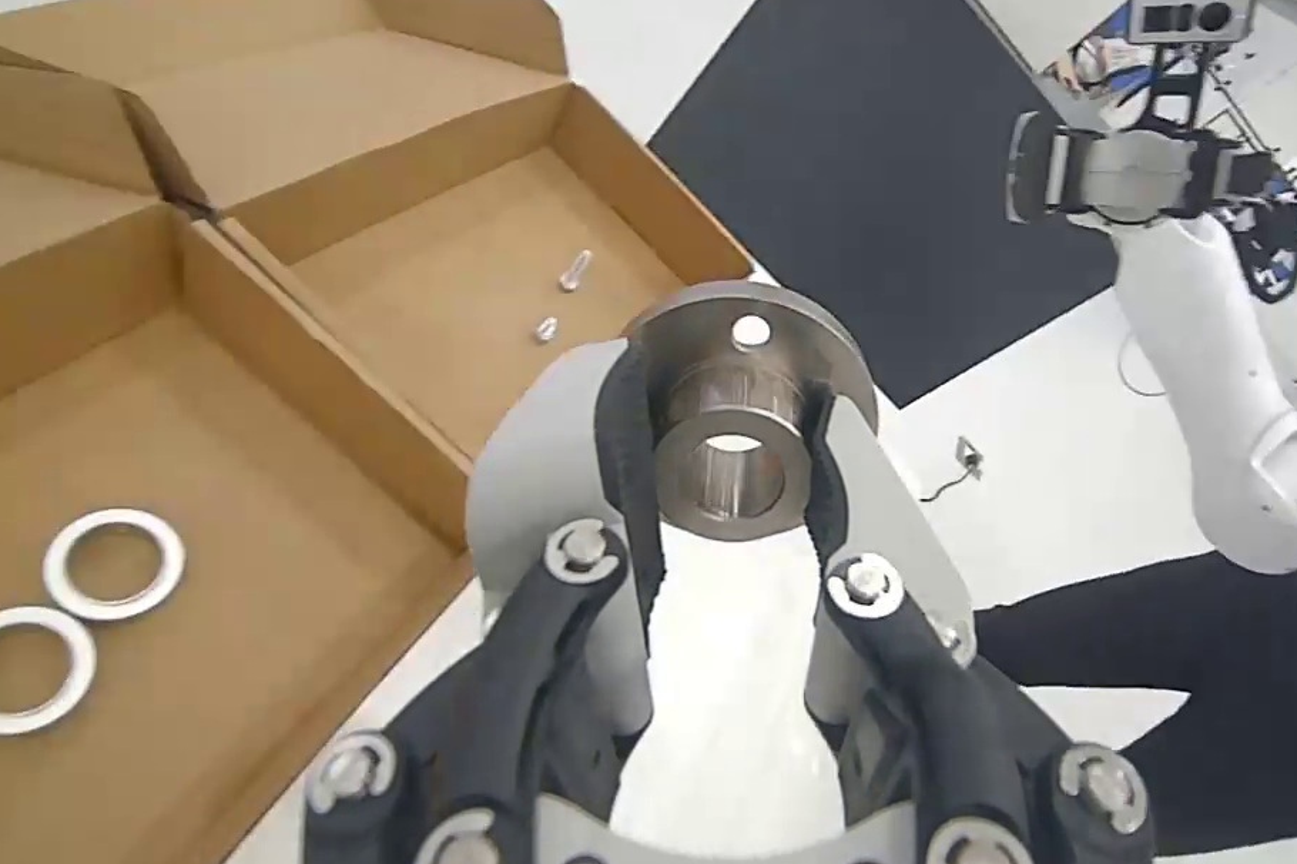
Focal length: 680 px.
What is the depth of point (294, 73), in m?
0.471
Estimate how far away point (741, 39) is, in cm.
112.4
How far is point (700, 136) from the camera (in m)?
1.258
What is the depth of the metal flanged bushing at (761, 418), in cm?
13.0
